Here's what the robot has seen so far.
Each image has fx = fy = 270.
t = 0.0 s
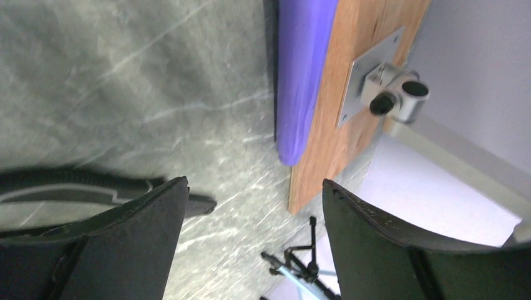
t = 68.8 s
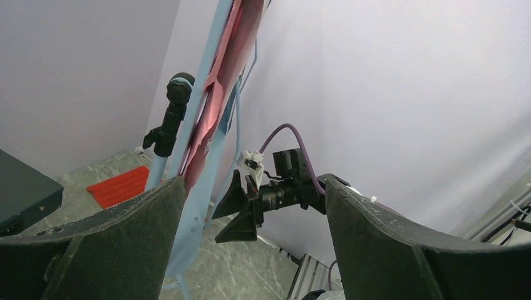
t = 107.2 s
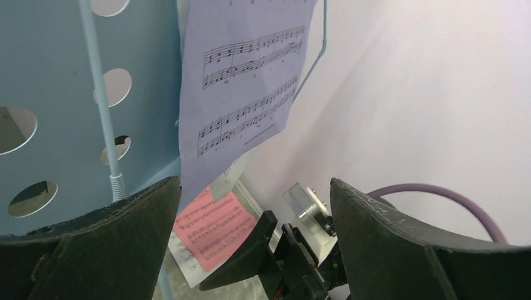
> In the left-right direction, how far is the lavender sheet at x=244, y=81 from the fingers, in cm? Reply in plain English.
The off-center distance of the lavender sheet at x=244, y=81 from the gripper centerline is 0.9cm to the left.
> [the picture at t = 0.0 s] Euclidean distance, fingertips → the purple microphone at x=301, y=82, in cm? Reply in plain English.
The purple microphone at x=301, y=82 sits 8.9cm from the gripper's fingertips.
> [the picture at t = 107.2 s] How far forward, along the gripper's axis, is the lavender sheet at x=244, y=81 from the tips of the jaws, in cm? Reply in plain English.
Along the tool axis, the lavender sheet at x=244, y=81 sits beyond the tool tip by 7.5cm.
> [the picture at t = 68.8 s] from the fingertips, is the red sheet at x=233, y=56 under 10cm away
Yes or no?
yes
